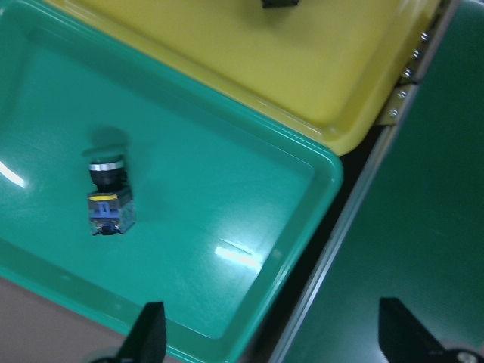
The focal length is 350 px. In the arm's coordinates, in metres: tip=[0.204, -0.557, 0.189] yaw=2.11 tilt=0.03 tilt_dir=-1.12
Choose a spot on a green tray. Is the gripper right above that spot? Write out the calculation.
Green tray: at (234, 190)
Spot straight below the gripper: (262, 219)
Gap right in the picture ~ -0.026 m
Gap up in the picture ~ 0.029 m
Picture right, in the arm's axes = (cos(yaw), sin(yaw)) = (cos(2.11), sin(2.11)) = (-0.513, 0.858)
Picture up, in the arm's axes = (-sin(yaw), cos(yaw)) = (-0.858, -0.513)
Move = gap right * picture right + gap up * picture up = -0.026 * (-0.513, 0.858) + 0.029 * (-0.858, -0.513) = (-0.012, -0.037) m
Target = tip + move = (0.204, -0.557) + (-0.012, -0.037) = (0.192, -0.594) m
Length of the move = sqrt((-0.012)**2 + (-0.037)**2) = 0.039 m
Lined up (within 0.02 m)? 0.039 >= 0.02, so no
